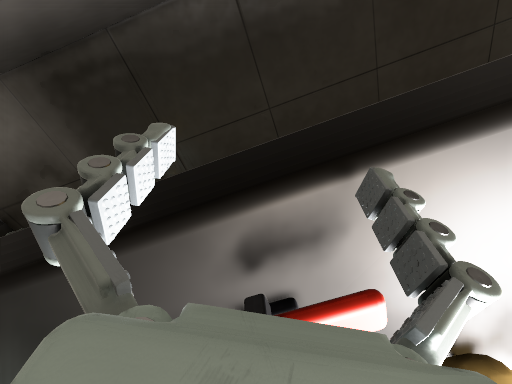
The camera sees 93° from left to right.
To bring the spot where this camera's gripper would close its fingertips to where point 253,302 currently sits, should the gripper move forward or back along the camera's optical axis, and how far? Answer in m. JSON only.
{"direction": "forward", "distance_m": 0.034}

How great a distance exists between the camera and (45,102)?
832mm

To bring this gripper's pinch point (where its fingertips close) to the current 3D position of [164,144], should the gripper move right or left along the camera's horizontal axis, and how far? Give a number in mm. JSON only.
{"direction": "left", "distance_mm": 57}

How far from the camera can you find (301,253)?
0.674 feet

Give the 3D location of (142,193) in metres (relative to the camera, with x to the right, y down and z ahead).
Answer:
(-0.052, 0.001, 0.111)

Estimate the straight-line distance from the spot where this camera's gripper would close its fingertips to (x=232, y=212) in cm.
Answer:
5.2

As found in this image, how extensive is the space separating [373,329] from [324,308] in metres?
0.04

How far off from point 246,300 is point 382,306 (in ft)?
0.31

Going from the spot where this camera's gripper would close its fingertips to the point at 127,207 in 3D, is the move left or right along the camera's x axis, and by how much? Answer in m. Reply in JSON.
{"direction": "left", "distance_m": 0.063}

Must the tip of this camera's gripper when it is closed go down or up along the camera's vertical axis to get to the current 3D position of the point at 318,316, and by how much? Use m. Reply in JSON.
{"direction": "down", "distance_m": 0.096}

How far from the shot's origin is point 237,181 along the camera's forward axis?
0.642 ft

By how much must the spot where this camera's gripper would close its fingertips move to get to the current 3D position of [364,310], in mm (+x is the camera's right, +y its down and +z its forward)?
(57, 90, 0)

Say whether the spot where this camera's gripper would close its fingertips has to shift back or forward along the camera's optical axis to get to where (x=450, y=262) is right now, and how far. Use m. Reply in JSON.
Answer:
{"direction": "back", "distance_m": 0.056}

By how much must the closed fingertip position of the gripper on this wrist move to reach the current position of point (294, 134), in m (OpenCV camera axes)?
(0.028, -0.038, 0.086)

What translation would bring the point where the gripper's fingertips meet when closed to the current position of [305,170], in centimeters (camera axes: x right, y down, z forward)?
(2.7, 0.2, 2.8)

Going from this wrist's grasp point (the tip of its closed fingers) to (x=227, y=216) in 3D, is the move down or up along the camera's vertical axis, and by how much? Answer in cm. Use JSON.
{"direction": "down", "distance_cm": 3.6}

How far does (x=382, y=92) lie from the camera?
90.5cm

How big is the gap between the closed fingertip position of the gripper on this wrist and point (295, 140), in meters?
0.08

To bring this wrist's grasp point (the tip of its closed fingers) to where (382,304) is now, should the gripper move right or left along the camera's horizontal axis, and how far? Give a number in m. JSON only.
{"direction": "right", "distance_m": 0.068}
